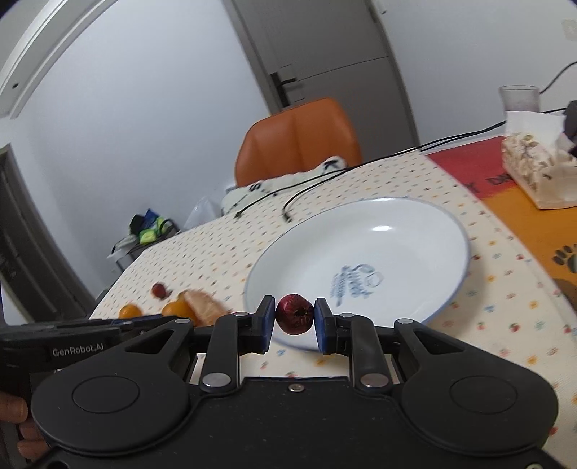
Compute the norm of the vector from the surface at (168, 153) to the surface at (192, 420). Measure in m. ~2.019 m
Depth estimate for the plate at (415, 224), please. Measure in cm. ~26.3 cm
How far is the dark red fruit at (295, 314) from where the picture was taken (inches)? ~5.1 in
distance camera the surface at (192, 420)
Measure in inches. ~1.7 in
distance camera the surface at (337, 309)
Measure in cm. ~23.5 cm
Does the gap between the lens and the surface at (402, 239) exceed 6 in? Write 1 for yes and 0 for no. 1
